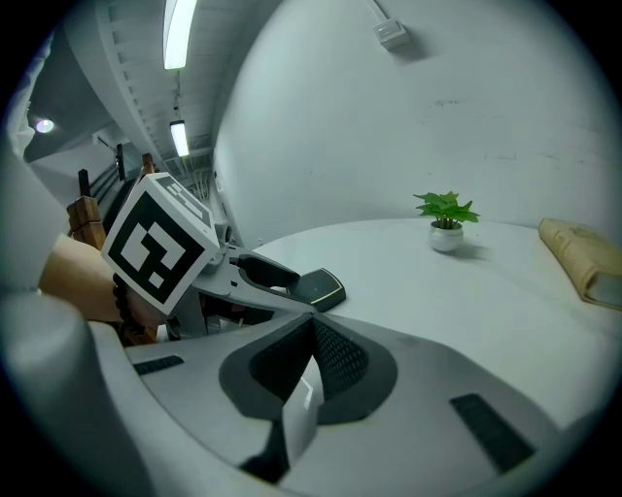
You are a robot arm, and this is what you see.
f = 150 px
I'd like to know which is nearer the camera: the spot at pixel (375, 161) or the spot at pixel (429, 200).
spot at pixel (429, 200)
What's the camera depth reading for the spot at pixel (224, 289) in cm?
9.6
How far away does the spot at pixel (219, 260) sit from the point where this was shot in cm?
10.9
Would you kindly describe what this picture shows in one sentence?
A fisheye view from a gripper shows a white table with a small potted plant and a tan book, while a person's arm and another gripper with a marker cube are on the left.
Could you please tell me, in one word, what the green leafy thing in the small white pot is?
Plant
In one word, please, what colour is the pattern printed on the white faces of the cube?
Black
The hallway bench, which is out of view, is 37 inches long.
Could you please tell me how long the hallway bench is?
37 inches
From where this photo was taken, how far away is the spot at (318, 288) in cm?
18.3
